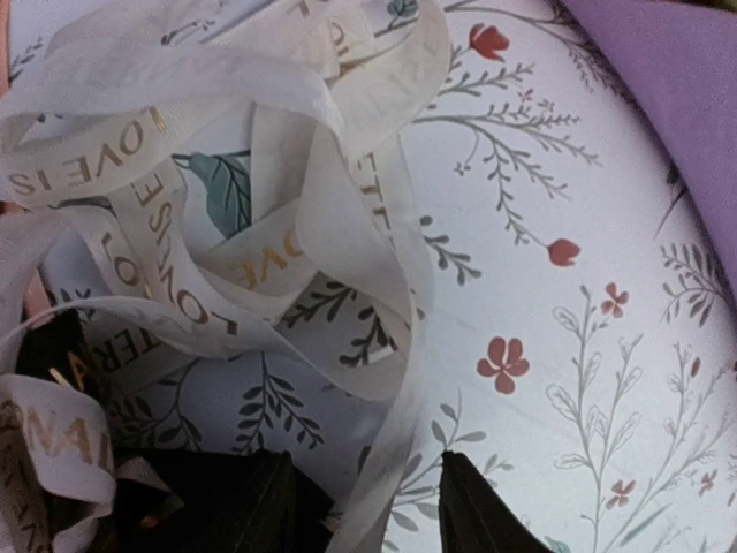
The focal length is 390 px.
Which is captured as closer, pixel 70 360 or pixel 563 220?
pixel 70 360

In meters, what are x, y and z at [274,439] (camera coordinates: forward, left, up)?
(0.104, 0.026, -0.048)

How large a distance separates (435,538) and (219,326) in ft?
0.31

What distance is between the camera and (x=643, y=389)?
4.42 inches

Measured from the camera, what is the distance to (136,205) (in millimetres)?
100

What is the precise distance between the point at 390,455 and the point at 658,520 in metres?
0.13

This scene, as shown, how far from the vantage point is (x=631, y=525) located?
11.1cm

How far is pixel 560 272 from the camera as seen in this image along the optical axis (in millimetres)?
111

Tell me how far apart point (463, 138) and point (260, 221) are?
0.06 m

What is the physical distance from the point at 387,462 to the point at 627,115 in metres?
0.14

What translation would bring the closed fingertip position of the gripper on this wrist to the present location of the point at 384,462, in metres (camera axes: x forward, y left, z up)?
(0.010, -0.005, -0.003)

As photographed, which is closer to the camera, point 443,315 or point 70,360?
point 70,360

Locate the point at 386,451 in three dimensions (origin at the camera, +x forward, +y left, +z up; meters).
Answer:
(0.104, -0.006, -0.051)

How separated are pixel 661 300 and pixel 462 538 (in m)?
0.11

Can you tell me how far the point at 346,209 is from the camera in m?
0.10

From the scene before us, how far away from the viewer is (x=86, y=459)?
0.06 meters

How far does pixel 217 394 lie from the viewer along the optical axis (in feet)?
0.34

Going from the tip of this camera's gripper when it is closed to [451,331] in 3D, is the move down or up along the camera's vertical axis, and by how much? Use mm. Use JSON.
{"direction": "up", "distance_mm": 35}

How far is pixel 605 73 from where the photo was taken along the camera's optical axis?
11.6 centimetres

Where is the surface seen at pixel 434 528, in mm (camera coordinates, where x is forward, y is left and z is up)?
(106, -22, -82)

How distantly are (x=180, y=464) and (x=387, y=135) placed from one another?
0.11 meters

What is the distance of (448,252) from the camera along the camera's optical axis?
4.29 inches

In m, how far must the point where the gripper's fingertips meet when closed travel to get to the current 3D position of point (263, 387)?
0.04

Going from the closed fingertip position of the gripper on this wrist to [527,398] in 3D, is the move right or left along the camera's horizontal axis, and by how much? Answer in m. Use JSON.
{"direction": "right", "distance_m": 0.050}
